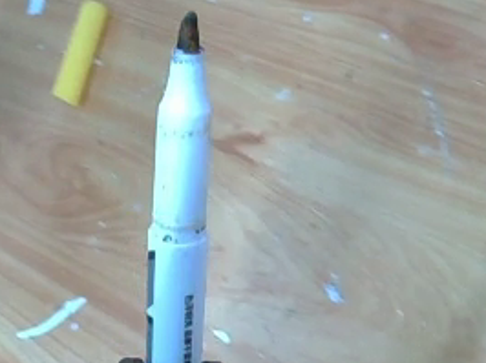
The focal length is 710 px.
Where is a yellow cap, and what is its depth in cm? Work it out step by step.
Location: (68, 88)
Edges: (65, 100), (98, 1)
Size in pixels = sqrt((98 - 65)**2 + (100 - 1)**2) = 104 px
Real size ~ 4.1 cm
Depth = focal length * real size / size in pixels = 710 * 4.1 / 104 = 28.0 cm
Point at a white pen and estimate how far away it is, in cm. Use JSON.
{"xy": [178, 241], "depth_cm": 11.3}
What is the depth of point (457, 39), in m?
0.238
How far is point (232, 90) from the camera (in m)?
0.266
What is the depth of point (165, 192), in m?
0.110
